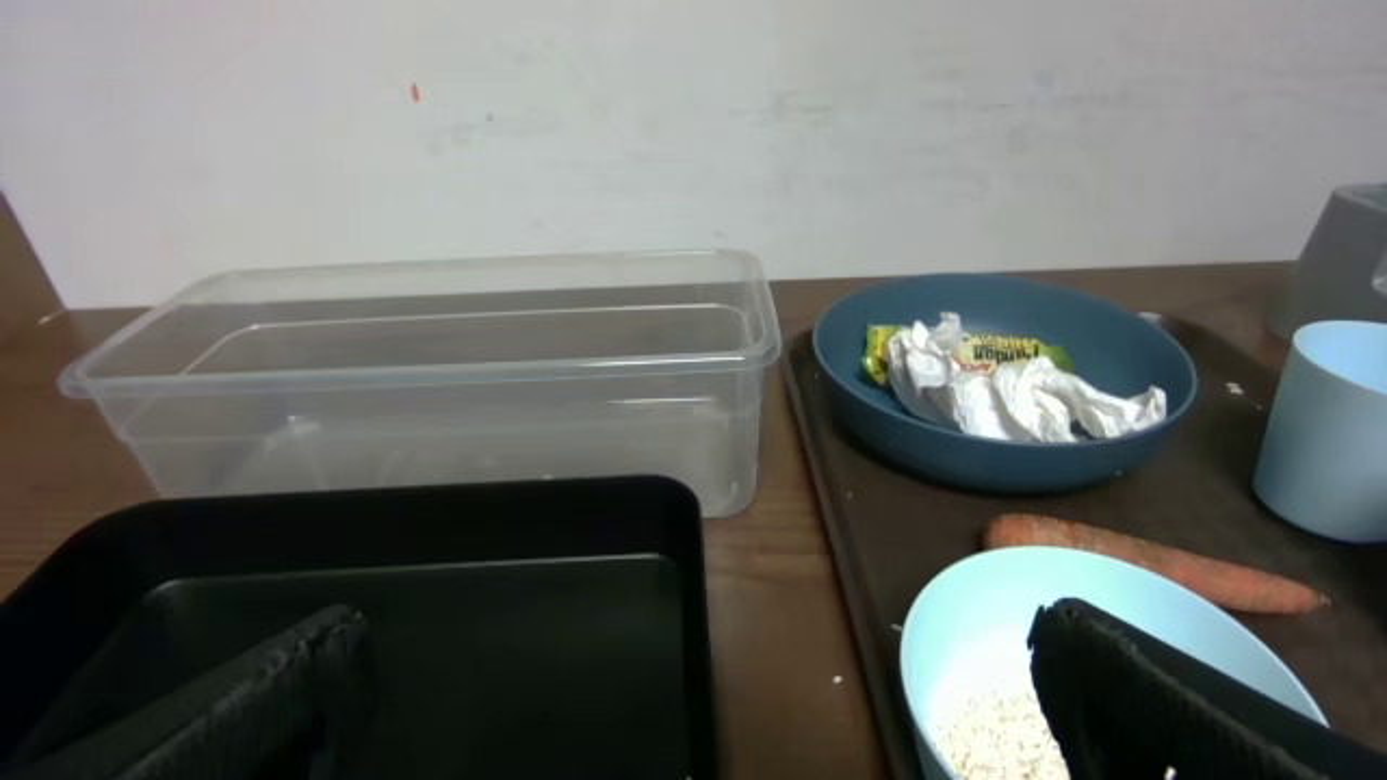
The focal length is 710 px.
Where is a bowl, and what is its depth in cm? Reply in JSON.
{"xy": [1130, 356], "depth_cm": 41.2}
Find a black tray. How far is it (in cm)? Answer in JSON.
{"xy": [523, 586], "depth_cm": 32.1}
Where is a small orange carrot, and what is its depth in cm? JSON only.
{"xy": [1236, 586], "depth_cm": 28.5}
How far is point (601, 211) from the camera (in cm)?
58.6
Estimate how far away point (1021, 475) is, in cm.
33.9
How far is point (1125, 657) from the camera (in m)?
0.07
